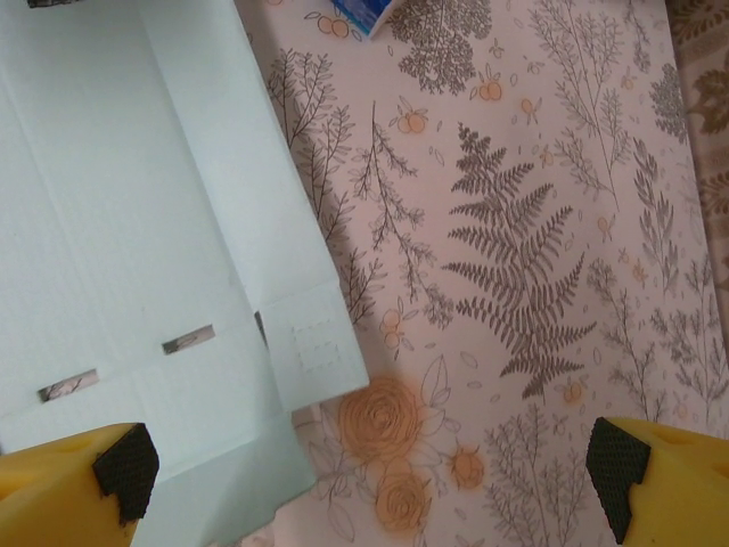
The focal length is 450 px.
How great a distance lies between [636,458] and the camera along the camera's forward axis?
0.079 m

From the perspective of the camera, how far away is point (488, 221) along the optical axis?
25.0 cm

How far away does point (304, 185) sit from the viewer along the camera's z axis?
0.696 ft

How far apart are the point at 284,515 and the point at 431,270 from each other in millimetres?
134

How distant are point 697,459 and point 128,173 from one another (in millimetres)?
203

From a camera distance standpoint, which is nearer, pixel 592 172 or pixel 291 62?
pixel 291 62

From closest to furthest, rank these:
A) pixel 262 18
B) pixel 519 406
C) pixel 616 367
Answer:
pixel 262 18 < pixel 519 406 < pixel 616 367

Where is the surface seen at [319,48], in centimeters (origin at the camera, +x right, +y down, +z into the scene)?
(-2.4, -11.3, 22.2)

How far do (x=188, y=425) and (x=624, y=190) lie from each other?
0.965 ft

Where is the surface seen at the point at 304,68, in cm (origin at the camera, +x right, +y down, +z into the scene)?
(-3.1, -10.1, 21.8)

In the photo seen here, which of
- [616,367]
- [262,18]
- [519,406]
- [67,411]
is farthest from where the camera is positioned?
[616,367]

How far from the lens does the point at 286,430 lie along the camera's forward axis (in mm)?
192

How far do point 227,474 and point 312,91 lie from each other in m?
0.178

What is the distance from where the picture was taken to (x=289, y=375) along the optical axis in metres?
0.188

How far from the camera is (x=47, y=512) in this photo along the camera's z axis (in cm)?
6.4

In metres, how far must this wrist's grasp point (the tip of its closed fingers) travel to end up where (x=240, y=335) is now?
0.113

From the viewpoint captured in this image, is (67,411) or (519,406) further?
(519,406)

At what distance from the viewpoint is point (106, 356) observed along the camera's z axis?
17.4 cm

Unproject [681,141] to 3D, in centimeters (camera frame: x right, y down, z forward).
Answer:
(23.0, -9.6, 32.2)

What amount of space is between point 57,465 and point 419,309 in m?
0.175

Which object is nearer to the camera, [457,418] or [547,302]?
[457,418]

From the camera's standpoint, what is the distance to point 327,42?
0.224 metres

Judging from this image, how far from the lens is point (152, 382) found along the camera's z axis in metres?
0.179

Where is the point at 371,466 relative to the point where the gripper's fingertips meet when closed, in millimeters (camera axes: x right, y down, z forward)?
(1, 56, 117)

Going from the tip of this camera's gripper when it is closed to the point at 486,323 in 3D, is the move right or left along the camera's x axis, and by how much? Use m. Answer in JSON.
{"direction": "right", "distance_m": 0.064}

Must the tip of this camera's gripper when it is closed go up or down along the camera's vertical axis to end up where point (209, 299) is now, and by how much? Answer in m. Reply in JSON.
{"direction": "up", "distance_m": 0.025}

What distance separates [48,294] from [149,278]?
0.118ft
